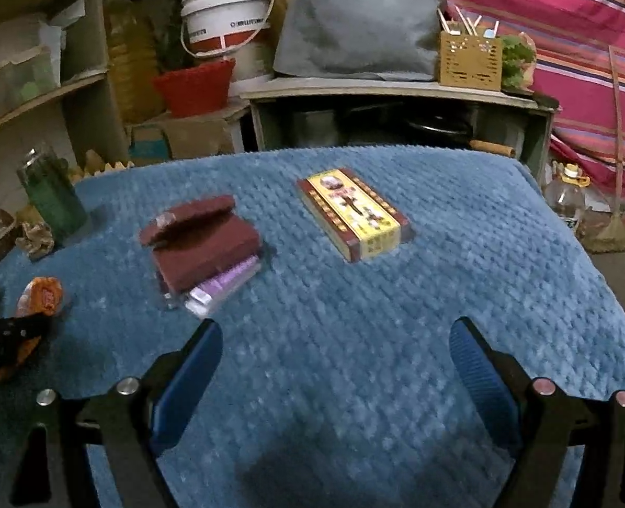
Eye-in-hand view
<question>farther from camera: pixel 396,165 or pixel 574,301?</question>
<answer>Of pixel 396,165 and pixel 574,301, the more remote from the camera is pixel 396,165.</answer>
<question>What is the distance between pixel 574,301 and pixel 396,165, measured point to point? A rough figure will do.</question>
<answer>The Euclidean distance from pixel 574,301 to pixel 396,165 measures 10 in.</answer>
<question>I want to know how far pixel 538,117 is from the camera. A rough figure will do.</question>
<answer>Pixel 538,117 has a depth from the camera of 22 in.</answer>
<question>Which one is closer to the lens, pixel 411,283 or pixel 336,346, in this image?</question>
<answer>In this photo, of pixel 411,283 and pixel 336,346, the one closer to the camera is pixel 336,346.</answer>
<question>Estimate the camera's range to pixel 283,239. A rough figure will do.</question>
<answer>Relative to the camera, pixel 283,239 sits at a depth of 11 in.</answer>
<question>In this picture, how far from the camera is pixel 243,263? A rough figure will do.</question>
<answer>The range from the camera to pixel 243,263 is 10 in.</answer>
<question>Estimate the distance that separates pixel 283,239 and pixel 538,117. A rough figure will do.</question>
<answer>In the real scene, pixel 283,239 and pixel 538,117 are separated by 27 in, point to point.</answer>
